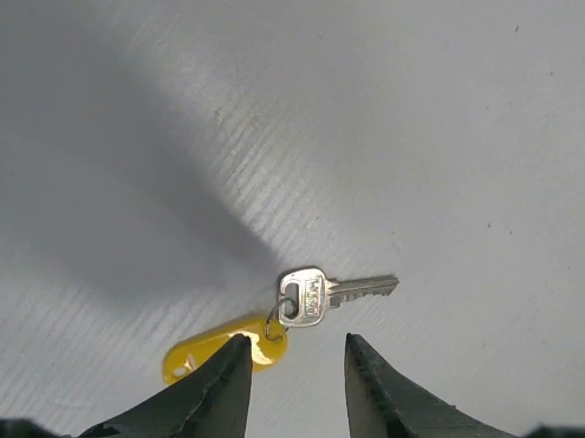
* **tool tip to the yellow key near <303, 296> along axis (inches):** 1.2
